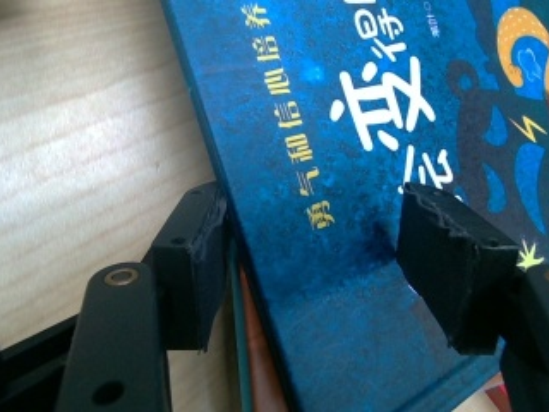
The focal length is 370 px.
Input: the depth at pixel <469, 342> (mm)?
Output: Pixel <469, 342> sits about 74 mm away.
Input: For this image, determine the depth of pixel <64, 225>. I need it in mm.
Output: I'd estimate 99 mm.
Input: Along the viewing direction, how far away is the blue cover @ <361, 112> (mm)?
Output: It's roughly 109 mm from the lens.
